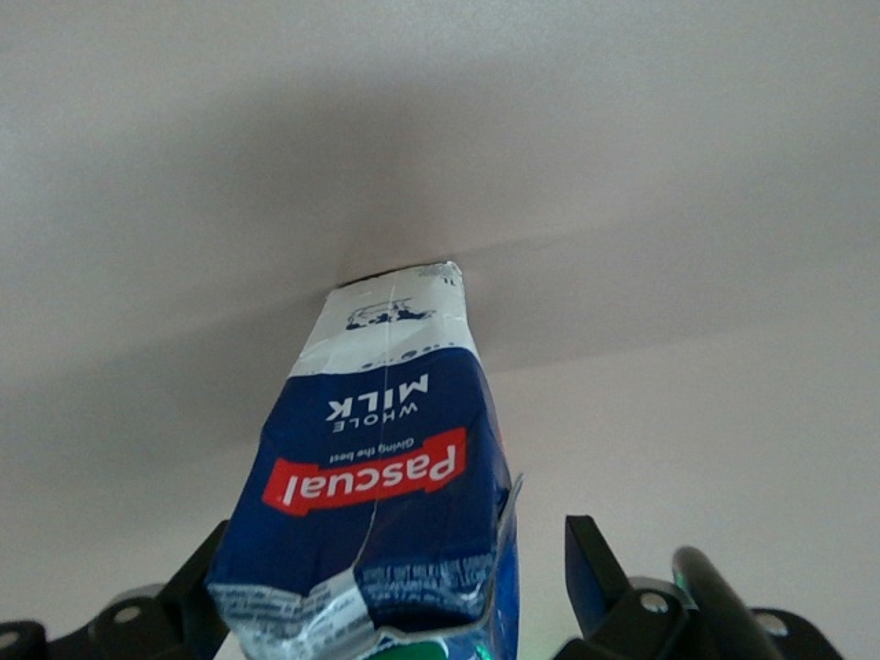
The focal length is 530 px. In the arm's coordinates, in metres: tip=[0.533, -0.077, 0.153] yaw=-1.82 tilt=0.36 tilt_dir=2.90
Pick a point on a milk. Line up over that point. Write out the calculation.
Milk: at (378, 495)
Going straight down, the gripper lands at: (419, 309)
Gap right in the image ≈ -0.006 m
Gap up in the image ≈ 0.031 m (as if seen from straight overhead; perspective puts the point's pixel below the landing spot)
Image right, in the arm's axes = (cos(yaw), sin(yaw)) = (cos(-1.82), sin(-1.82)) = (-0.247, -0.969)
Image up, in the arm's axes = (-sin(yaw), cos(yaw)) = (0.969, -0.247)
Move = gap right × image right + gap up × image up = -0.006 × (-0.247, -0.969) + 0.031 × (0.969, -0.247) = (0.032, -0.002) m
Goal = tip + move = (0.533, -0.077) + (0.032, -0.002) = (0.565, -0.079) m
Length of the move = √(0.032² + (-0.002)²) = 0.032 m
Lined up before the move (within 0.02 m)? 0.032 ≥ 0.02, so no
